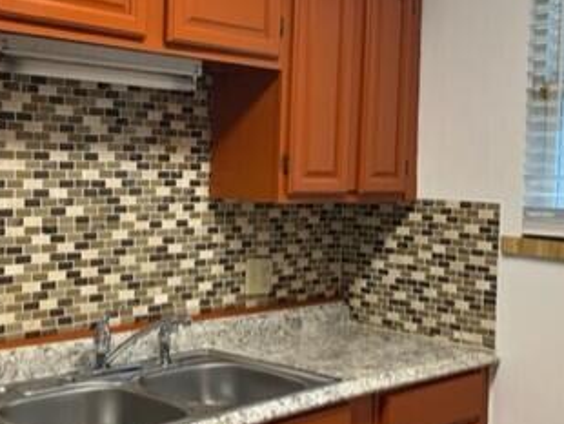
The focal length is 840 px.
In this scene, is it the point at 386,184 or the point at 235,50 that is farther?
the point at 386,184

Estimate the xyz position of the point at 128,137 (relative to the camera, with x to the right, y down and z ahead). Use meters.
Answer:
(-0.44, -0.21, 2.37)

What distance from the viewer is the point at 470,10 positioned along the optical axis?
8.75 feet

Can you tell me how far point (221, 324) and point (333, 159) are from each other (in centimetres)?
63

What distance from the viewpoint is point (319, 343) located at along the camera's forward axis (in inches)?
106

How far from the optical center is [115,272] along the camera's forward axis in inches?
93.2

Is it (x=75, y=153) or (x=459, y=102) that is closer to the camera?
(x=75, y=153)

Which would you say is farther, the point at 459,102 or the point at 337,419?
the point at 459,102

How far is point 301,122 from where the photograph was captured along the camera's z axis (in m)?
2.41

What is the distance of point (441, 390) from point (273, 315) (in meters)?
0.62

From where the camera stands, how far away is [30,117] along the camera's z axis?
6.99 ft

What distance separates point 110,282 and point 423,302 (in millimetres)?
1064

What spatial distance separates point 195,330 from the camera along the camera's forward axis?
100 inches

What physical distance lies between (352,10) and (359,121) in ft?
1.11

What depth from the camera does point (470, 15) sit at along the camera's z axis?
2.67m

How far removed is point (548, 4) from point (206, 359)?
1470 millimetres

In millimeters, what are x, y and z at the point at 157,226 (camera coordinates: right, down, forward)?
(-368, 42, 2467)

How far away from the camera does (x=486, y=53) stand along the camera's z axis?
8.64 feet

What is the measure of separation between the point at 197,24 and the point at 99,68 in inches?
10.8

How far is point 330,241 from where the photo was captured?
301 centimetres

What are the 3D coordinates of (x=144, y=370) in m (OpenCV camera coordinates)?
(-0.38, 0.43, 2.30)
